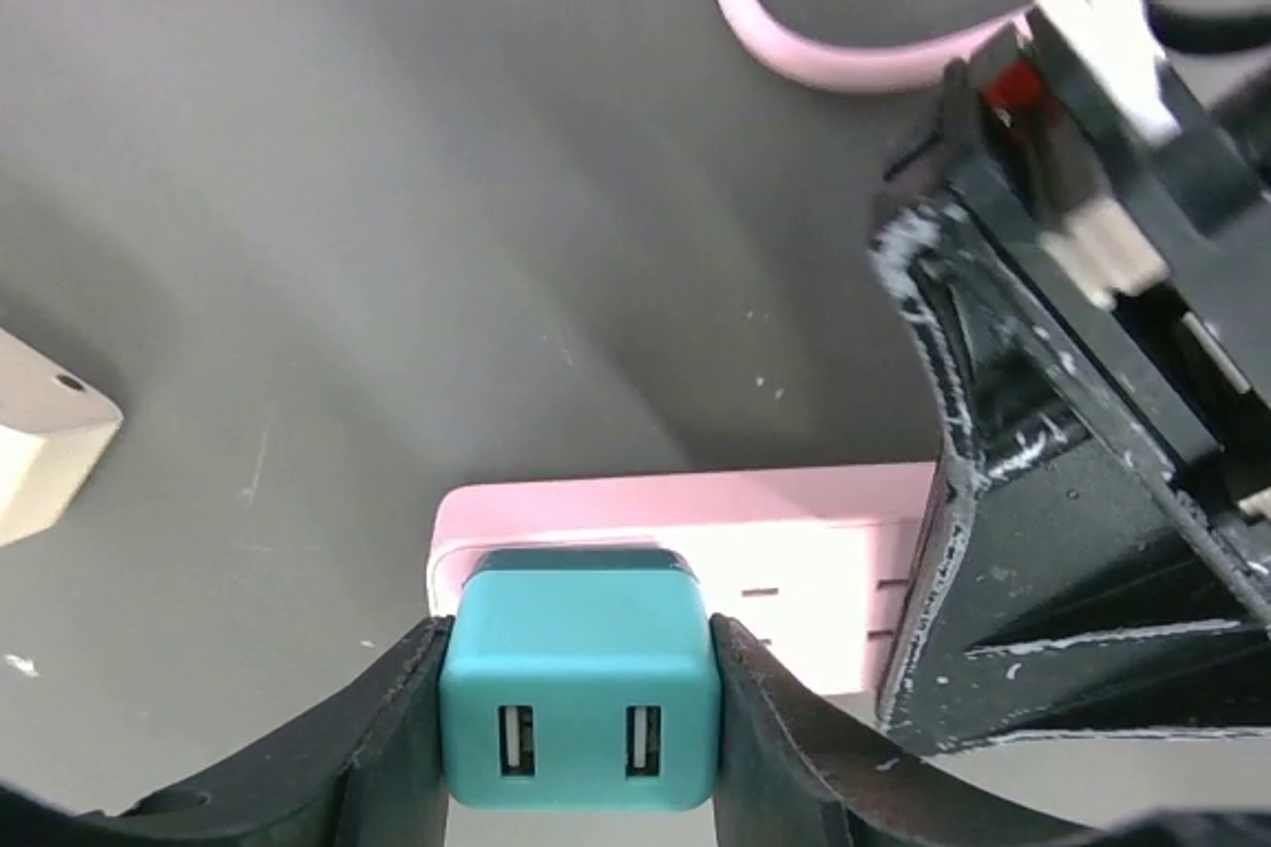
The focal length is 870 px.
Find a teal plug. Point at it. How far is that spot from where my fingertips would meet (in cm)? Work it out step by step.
Where the fingertips would meet: at (580, 639), depth ≈ 14.9 cm
Teal plug: at (580, 682), depth ≈ 12.0 cm
Forward = object depth − fingertip depth = 12.0 − 14.9 = -2.9 cm
Right of the fingertips ≈ 0.0 cm
Down from the fingertips ≈ 0.2 cm
Distance = √(forward² + right² + down²) = √((-2.9)² + 0.0² + 0.2²) = 2.9 cm
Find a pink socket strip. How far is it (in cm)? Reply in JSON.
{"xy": [801, 553], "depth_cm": 16.9}
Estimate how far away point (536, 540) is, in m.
0.160
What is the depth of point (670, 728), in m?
0.122
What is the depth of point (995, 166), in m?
0.095
